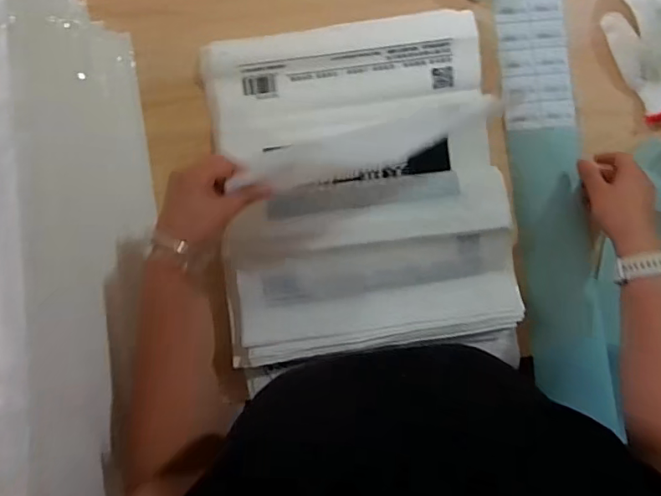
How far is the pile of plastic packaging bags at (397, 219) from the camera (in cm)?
56.8
